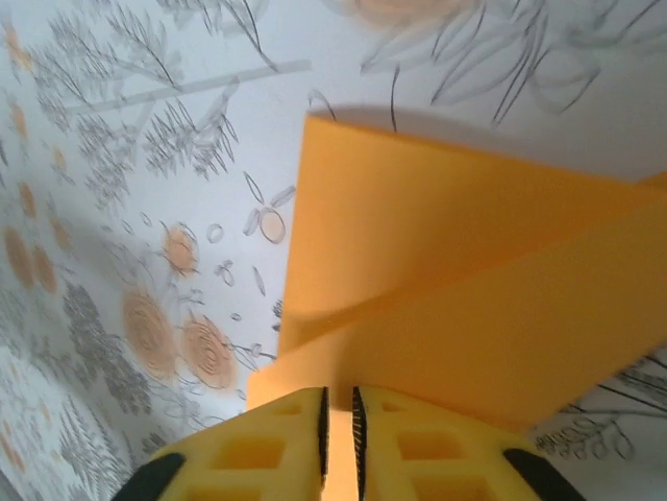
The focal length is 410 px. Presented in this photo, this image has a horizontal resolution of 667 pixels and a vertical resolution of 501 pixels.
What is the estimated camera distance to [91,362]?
0.221 metres

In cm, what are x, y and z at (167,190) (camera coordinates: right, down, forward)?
(-5.7, -2.0, 13.6)

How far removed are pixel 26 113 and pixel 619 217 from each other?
238 mm

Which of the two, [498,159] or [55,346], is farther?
[55,346]

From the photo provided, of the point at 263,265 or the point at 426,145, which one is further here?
the point at 263,265

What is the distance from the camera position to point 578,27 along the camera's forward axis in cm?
6.1

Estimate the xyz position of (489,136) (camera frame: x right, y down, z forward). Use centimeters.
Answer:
(2.7, -2.0, 7.2)

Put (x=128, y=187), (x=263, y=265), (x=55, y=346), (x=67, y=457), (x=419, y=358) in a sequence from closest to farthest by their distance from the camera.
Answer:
(x=419, y=358)
(x=263, y=265)
(x=128, y=187)
(x=55, y=346)
(x=67, y=457)

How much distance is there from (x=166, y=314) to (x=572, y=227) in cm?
14.2

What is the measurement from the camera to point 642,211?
6.0 centimetres

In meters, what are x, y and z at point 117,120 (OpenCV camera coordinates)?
(-0.079, -0.046, 0.145)

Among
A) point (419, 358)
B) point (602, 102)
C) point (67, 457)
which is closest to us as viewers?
point (602, 102)

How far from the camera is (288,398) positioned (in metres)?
0.084

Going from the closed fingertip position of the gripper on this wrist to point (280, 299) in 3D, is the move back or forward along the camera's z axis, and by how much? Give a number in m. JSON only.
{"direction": "forward", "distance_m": 0.023}

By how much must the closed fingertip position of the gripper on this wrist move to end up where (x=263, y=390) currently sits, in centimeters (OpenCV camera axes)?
(-2.3, 0.6, 2.8)

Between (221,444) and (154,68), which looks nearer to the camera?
(221,444)

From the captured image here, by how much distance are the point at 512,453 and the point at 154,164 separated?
13.1 centimetres

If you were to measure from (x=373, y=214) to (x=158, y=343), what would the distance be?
0.123 meters

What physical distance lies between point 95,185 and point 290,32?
119mm

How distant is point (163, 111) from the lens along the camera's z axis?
0.127m

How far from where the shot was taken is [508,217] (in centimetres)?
7.2

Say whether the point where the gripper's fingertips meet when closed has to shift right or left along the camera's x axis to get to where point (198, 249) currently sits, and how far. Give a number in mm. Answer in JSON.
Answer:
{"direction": "left", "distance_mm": 47}

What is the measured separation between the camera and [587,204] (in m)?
0.065

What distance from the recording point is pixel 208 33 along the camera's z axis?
10.7 cm

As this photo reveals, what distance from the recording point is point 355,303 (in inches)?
3.81

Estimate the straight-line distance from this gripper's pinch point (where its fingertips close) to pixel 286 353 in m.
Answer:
0.029
